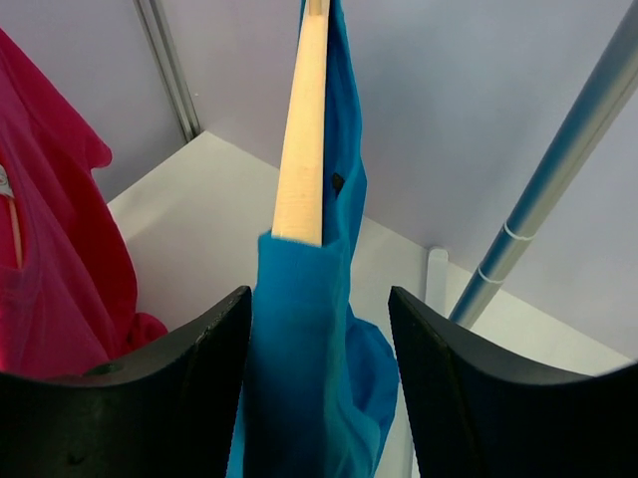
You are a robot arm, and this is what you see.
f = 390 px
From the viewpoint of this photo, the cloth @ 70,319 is 30.5 cm away.
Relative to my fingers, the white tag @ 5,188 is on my left.
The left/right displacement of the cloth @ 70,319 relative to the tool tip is 19.7 cm to the left.
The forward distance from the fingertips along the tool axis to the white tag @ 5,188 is 12.5 cm.
